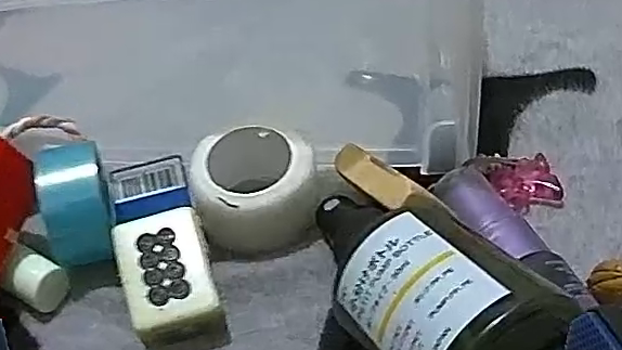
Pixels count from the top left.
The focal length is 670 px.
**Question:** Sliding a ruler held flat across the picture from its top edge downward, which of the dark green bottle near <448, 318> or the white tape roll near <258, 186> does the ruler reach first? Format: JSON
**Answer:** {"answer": "the white tape roll"}

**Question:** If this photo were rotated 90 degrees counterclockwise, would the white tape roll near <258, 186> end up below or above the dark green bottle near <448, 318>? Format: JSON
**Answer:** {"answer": "below"}

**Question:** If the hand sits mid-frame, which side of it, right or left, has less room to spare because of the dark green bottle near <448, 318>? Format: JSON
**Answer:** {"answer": "right"}

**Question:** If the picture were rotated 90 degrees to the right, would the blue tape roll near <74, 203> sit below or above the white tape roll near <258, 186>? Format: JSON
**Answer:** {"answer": "above"}

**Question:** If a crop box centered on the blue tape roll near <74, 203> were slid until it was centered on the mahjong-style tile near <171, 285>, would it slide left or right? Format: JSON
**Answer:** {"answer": "right"}

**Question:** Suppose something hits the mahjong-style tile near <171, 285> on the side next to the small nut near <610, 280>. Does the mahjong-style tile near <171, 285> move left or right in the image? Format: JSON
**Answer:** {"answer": "left"}

